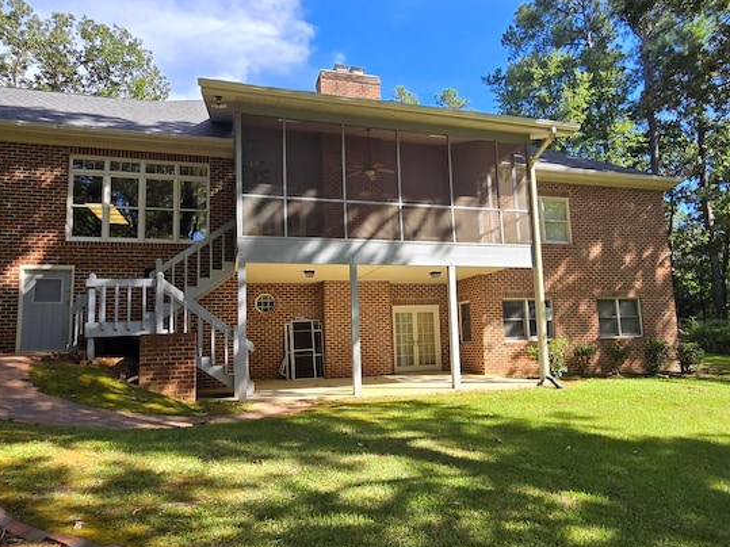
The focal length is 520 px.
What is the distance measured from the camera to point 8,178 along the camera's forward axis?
1095 cm

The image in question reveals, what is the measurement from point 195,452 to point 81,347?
18.9ft

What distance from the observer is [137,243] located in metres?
11.5

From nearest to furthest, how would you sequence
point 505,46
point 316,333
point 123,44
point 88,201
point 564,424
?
point 564,424, point 88,201, point 316,333, point 123,44, point 505,46

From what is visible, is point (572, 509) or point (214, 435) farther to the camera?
point (214, 435)

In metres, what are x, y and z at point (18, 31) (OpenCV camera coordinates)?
(-16.53, -11.53, 25.71)

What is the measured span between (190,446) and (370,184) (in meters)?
6.91

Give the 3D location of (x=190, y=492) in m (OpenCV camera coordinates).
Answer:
(-1.33, 1.67, 4.03)

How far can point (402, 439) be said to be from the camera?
6.08 meters

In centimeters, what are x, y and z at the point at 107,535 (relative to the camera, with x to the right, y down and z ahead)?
(-153, 156, 316)

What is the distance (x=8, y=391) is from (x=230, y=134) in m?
7.35

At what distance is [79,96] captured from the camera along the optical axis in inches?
554

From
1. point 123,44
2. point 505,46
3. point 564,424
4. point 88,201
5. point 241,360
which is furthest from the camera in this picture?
point 505,46

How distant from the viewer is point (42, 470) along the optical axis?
4.28 metres

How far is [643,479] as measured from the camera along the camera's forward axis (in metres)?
4.86

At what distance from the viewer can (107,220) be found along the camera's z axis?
1144 centimetres

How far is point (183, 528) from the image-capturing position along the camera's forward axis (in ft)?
11.0

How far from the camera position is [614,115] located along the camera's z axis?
26.9 meters

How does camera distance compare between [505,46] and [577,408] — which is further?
[505,46]

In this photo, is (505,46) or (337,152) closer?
(337,152)

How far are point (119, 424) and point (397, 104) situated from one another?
7.44 m

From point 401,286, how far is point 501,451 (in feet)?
29.5

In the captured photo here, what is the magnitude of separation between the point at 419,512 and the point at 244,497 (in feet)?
4.32
